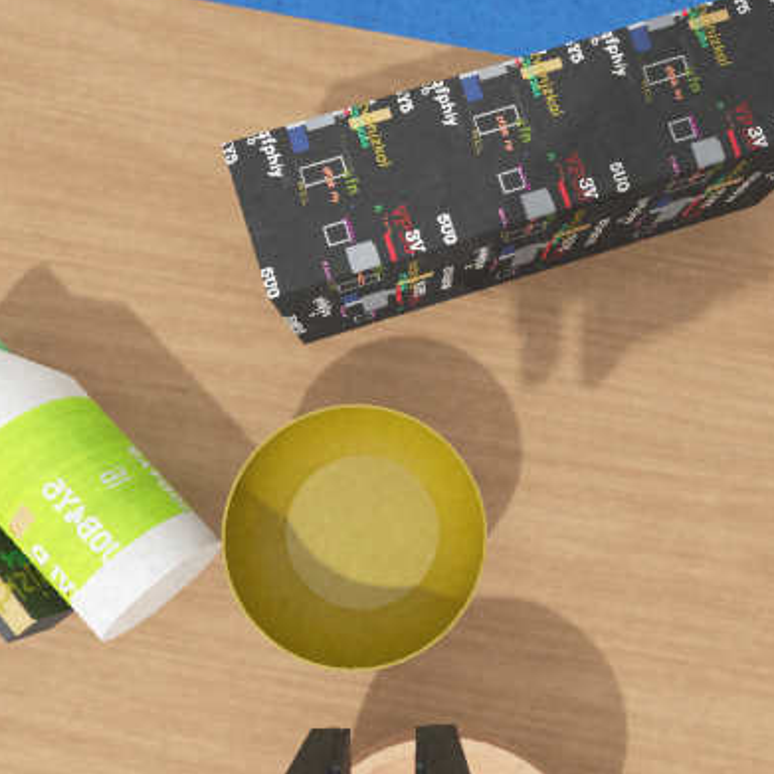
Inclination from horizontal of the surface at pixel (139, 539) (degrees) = 31
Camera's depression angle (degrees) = 79
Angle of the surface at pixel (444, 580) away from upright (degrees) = 40
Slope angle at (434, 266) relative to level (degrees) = 90
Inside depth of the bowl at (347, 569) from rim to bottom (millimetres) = 28
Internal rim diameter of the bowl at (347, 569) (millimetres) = 89
